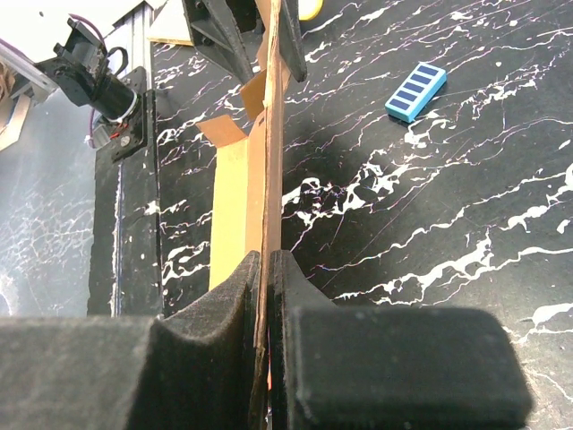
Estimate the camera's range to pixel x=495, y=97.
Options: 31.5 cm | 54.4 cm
31.5 cm
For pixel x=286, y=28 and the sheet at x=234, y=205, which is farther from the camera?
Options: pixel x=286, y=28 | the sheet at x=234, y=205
the sheet at x=234, y=205
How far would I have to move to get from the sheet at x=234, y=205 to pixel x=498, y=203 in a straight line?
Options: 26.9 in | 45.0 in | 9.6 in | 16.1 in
9.6 in
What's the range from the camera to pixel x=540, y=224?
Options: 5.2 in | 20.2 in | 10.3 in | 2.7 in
10.3 in
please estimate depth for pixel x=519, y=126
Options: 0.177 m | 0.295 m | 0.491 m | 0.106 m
0.295 m
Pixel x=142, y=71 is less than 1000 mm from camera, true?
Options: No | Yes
Yes
